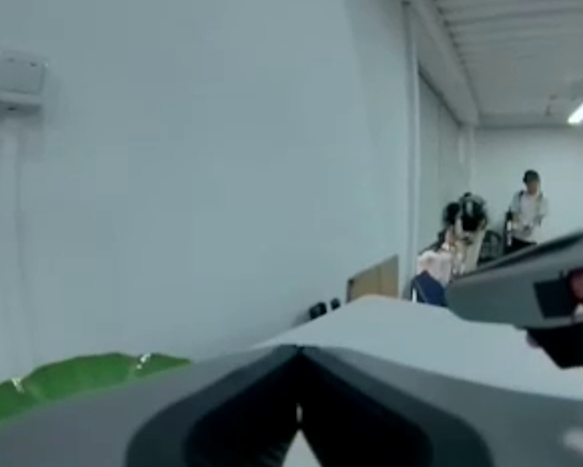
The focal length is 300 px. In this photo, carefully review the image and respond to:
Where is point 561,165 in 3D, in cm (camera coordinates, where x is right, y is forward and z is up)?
(440.8, 385.0, 99.7)

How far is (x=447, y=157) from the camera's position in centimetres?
370.4

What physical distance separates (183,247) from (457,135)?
5042 mm

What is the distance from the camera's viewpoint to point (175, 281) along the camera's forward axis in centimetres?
61.1

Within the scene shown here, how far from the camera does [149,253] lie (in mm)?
558

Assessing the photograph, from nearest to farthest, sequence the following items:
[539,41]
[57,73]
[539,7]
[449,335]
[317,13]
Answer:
[57,73] < [449,335] < [317,13] < [539,7] < [539,41]

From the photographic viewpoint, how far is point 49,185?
404 millimetres

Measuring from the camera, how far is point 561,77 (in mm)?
2582

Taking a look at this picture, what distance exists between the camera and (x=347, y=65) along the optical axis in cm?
110.2

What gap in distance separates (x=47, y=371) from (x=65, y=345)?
31.3cm

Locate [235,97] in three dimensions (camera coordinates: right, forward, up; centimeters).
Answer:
(-13.8, 68.2, 33.1)

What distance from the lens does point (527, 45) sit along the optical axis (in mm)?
2173

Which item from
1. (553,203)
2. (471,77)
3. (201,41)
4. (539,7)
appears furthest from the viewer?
(553,203)

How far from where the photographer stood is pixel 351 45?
1119 millimetres

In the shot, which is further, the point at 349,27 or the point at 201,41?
the point at 349,27

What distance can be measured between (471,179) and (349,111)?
4733 millimetres

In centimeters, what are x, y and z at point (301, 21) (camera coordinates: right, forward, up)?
(3.4, 84.7, 69.6)

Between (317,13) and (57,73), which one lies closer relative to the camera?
(57,73)

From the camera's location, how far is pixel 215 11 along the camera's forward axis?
595mm

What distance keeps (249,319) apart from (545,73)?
412.8 cm

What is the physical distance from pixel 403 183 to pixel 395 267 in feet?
1.665

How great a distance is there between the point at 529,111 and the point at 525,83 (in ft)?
4.407

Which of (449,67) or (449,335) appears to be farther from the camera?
(449,67)
